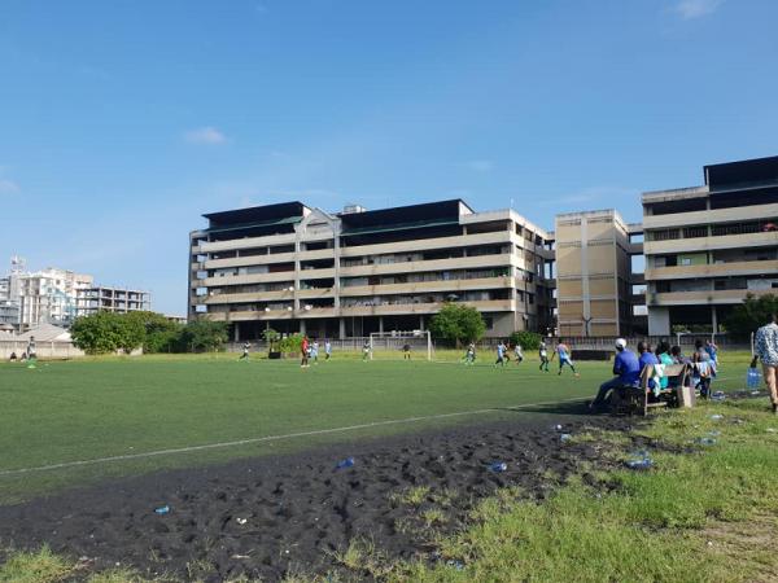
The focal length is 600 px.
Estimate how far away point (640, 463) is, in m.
6.598
